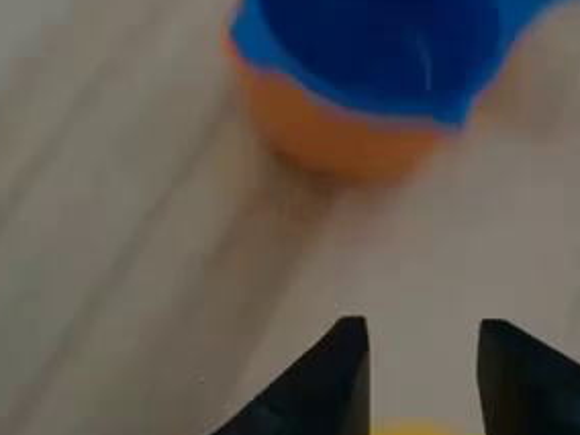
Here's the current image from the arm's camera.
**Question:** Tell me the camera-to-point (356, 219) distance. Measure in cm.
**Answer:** About 23.3 centimeters

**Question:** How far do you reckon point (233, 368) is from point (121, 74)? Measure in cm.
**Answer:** About 11.0 centimeters

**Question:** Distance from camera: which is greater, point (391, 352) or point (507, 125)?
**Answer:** Point (507, 125)

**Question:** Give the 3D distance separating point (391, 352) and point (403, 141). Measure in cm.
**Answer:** About 7.0 centimeters

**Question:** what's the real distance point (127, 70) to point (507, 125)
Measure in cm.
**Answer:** About 14.3 centimeters

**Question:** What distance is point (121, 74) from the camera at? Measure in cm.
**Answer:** About 24.0 centimeters

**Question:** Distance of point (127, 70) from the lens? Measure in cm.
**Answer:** About 24.1 centimeters

